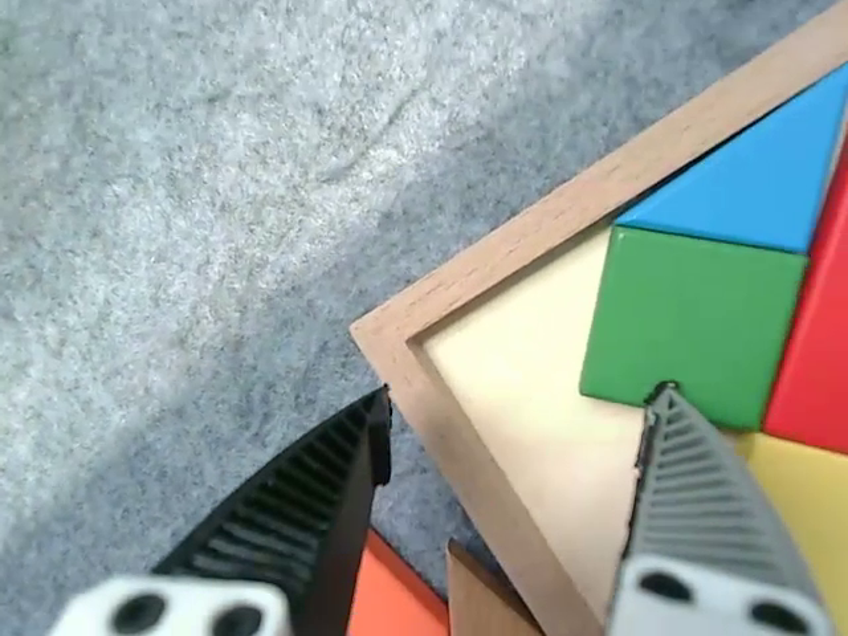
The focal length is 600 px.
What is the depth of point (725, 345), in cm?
11.6
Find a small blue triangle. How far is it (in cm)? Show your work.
Position in the image: (755, 192)
Endpoints: (730, 141), (804, 252)
Span in pixels = √((804 − 730)² + (252 − 141)²) = 133 px
Actual span ≈ 2.5 cm
Distance from the camera = focal length × actual span / span in pixels = 600 × 2.5 / 133 = 11.3 cm
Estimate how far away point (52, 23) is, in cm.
14.9
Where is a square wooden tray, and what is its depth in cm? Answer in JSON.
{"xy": [478, 345], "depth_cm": 13.6}
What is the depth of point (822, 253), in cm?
11.2
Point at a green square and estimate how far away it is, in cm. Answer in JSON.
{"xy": [693, 312], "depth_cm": 11.6}
